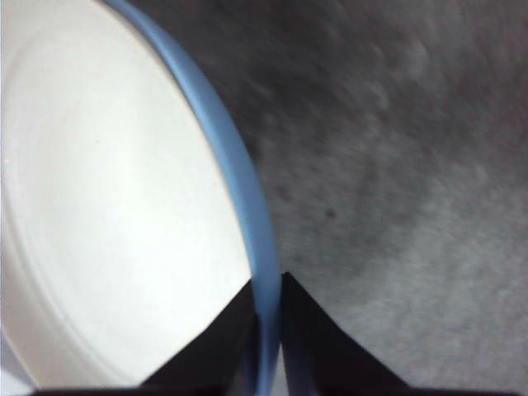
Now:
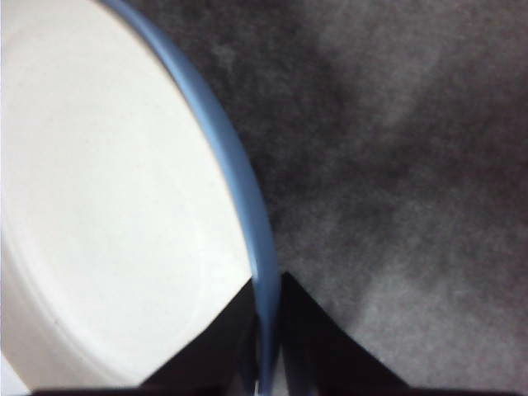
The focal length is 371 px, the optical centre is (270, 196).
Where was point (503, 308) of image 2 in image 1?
hidden
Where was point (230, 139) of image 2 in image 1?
moved
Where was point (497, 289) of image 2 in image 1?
hidden
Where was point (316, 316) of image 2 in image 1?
on the gripper
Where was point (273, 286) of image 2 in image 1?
on the gripper
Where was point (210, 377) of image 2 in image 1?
on the gripper
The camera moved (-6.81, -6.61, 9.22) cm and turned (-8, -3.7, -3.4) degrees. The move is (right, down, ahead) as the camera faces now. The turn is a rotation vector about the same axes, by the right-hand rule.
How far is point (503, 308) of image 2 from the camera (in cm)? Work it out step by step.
In image 1: hidden, so can't triangulate
Depth by eye: about 10.4 cm
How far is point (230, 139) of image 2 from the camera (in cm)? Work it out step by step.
In image 1: it moved, so can't triangulate
Depth by eye: about 9.1 cm
